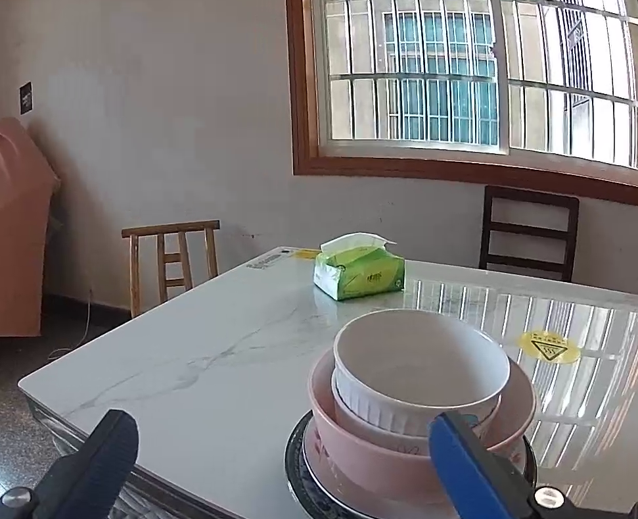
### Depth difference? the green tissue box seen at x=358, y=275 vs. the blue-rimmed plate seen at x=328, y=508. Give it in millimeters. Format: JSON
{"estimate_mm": 433}

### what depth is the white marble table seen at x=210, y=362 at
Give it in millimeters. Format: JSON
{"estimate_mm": 470}

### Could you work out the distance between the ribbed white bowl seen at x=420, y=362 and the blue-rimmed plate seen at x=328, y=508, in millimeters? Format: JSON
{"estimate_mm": 120}

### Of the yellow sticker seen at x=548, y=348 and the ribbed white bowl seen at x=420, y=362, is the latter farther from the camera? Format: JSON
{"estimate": false}

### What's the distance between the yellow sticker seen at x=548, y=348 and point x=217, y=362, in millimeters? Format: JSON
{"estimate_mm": 448}

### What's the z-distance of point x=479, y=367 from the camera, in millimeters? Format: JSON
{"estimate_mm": 254}

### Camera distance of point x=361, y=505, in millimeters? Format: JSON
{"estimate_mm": 210}

